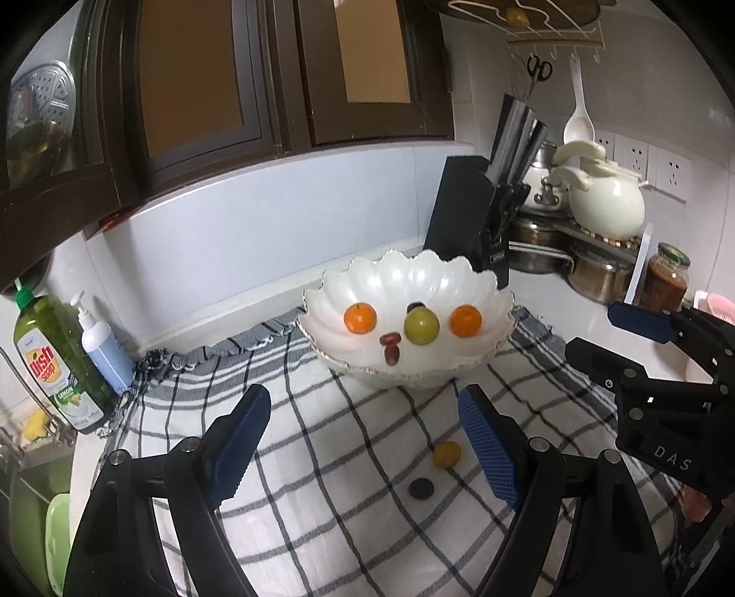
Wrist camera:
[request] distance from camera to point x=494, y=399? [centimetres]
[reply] Approx. 28.5 cm.
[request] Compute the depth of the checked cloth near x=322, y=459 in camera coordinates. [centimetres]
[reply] Approx. 25.2 cm.
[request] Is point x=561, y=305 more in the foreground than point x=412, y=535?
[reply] No.
